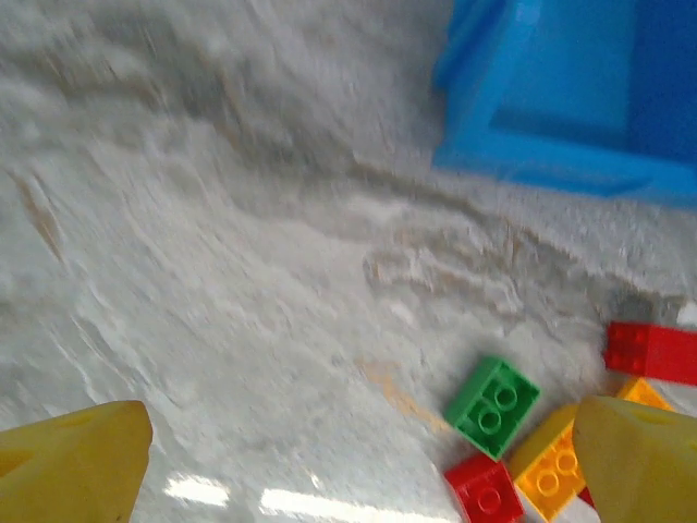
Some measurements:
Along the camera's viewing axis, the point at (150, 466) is 23.1 centimetres out.
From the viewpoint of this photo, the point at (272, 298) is 24.7 centimetres away.
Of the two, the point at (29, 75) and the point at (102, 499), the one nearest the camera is the point at (102, 499).
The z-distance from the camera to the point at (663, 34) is 26.7 centimetres.
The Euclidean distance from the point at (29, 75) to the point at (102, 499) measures 25.6 centimetres.
